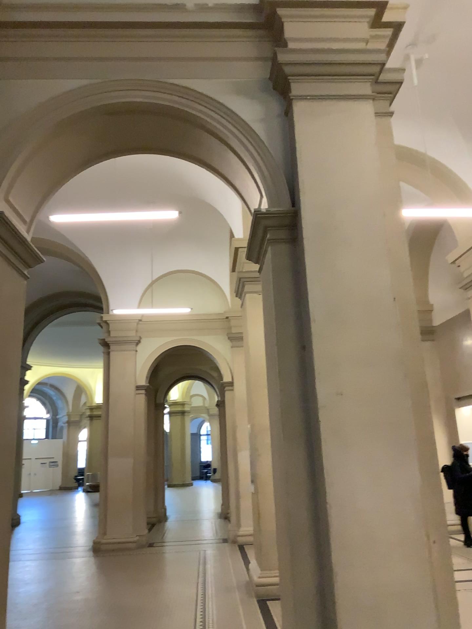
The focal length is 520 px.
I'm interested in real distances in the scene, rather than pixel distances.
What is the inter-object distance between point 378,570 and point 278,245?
1.92m

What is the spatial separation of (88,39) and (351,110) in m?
1.88

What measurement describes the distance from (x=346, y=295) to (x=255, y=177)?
1033 mm

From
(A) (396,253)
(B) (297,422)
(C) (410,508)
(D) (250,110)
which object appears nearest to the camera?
(C) (410,508)

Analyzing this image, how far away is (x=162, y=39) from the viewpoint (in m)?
3.69

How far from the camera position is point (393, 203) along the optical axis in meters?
3.42

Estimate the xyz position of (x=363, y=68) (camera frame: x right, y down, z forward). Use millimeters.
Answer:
(852, -1581, 3459)

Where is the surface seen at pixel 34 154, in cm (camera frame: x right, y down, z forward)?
(-136, -103, 354)

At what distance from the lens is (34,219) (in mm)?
3967

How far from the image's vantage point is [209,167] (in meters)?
4.05

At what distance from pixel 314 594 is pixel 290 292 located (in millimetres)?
1710

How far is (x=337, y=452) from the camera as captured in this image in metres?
2.84

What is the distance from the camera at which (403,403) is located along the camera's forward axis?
2928mm

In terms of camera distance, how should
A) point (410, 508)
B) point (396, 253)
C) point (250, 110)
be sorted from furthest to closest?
point (250, 110)
point (396, 253)
point (410, 508)

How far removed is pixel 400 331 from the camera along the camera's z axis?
3.06 meters

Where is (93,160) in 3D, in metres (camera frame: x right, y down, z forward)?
(-1.11, -1.16, 4.09)

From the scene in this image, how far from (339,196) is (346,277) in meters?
0.53

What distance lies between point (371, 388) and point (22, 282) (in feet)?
8.27

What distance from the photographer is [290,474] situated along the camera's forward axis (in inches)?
120

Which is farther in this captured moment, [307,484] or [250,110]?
[250,110]

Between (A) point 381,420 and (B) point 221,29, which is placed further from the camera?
(B) point 221,29

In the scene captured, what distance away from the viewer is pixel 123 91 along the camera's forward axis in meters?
3.59
